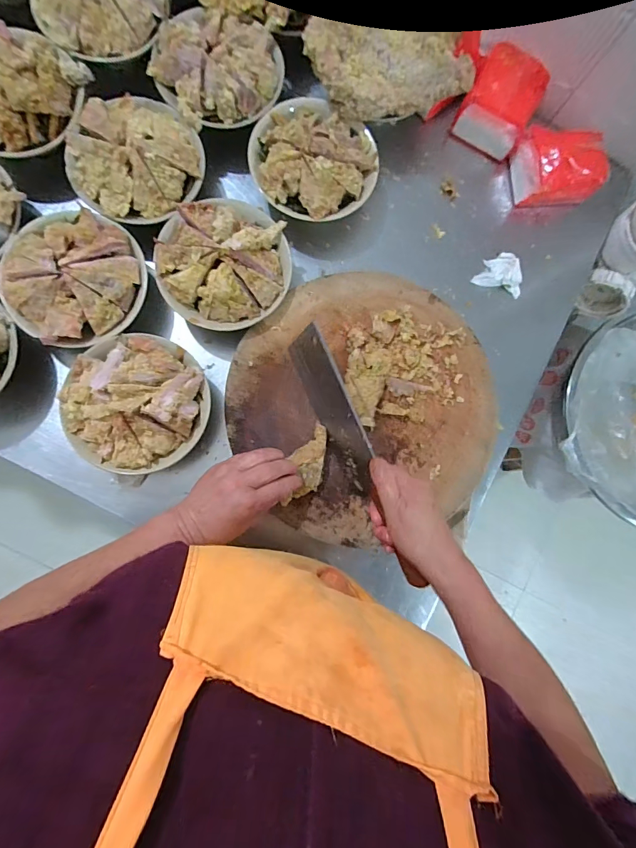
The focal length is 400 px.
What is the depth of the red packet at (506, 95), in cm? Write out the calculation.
Edges: (526, 52), (472, 148)
Actual size ≈ 15.6 cm
Size in pixels = sqrt((526 - 472)^2 + (148 - 52)^2) = 110 px
Depth = focal length * actual size / size in pixels = 400 * 15.6 / 110 = 56.7 cm
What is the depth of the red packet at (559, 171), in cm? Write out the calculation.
Edges: (509, 166), (610, 166)
Actual size ≈ 14.3 cm
Size in pixels = 610 - 509 = 101 px
Depth = focal length * actual size / size in pixels = 400 * 14.3 / 101 = 56.6 cm
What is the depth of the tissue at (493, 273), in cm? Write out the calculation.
Edges: (471, 278), (520, 294)
Actual size ≈ 7.3 cm
Size in pixels = sqrt((520 - 471)^2 + (294 - 278)^2) = 52 px
Depth = focal length * actual size / size in pixels = 400 * 7.3 / 52 = 56.2 cm
